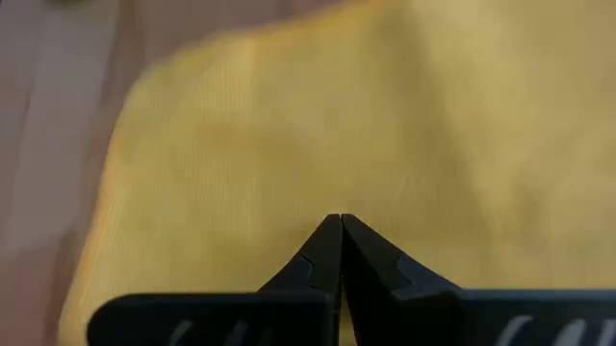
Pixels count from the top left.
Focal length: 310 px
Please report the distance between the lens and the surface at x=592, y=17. roughly 12.6 centimetres
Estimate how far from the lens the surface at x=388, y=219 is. roughly 11.4 centimetres
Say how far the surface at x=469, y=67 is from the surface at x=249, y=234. roughly 11.2 centimetres
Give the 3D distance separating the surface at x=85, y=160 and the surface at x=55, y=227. roughly 3.5 centimetres
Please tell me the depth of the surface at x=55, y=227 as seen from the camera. roughly 14.7 centimetres
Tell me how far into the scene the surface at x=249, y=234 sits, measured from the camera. roughly 12.3 centimetres
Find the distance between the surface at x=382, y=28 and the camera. roughly 14.5 centimetres
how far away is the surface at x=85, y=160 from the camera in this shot roughly 16.0 centimetres
